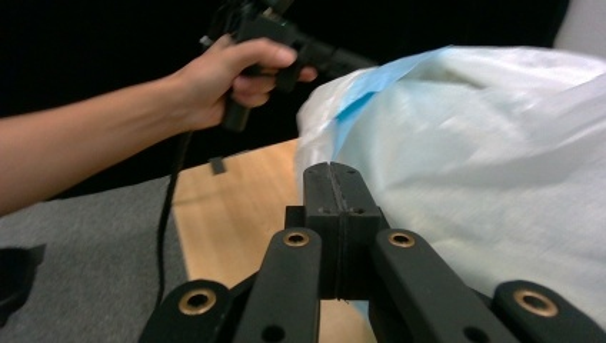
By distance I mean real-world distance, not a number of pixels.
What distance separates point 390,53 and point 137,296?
4.503 feet

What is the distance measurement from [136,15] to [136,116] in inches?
29.07

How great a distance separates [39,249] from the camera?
1.258 metres

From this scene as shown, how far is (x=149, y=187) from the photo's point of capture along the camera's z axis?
5.124 feet

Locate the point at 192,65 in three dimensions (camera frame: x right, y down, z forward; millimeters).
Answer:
(-102, -99, 287)

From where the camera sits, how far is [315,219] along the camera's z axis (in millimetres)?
80

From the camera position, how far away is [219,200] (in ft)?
1.401

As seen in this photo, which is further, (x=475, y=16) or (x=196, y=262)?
(x=475, y=16)

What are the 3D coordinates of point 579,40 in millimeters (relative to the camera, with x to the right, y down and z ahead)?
(1278, -605, 1420)

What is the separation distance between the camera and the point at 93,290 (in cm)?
109.0

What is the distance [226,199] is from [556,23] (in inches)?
69.43

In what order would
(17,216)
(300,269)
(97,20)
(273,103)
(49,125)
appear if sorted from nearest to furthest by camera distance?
1. (300,269)
2. (49,125)
3. (97,20)
4. (273,103)
5. (17,216)

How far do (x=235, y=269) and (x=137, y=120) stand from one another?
0.583 ft

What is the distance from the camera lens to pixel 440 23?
1332 mm

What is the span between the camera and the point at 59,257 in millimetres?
1216

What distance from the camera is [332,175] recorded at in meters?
0.112

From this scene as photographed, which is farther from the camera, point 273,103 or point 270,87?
point 273,103

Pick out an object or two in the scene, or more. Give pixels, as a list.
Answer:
- bag (485, 156)
